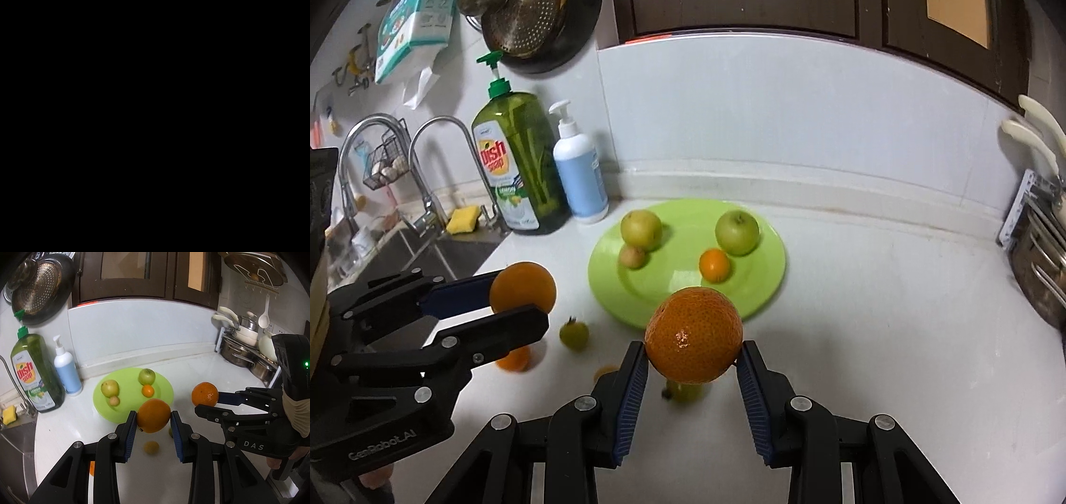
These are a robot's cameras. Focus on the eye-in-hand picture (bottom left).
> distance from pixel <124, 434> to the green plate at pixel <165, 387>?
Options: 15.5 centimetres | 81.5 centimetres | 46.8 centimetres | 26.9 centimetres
26.9 centimetres
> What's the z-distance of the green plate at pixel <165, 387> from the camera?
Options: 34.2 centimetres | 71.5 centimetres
34.2 centimetres
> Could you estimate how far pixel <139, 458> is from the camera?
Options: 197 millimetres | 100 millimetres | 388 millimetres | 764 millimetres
197 millimetres
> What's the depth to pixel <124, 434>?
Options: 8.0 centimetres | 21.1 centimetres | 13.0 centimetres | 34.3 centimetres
8.0 centimetres
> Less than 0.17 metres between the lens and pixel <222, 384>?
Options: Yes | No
No
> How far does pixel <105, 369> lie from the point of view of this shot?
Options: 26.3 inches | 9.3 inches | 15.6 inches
15.6 inches
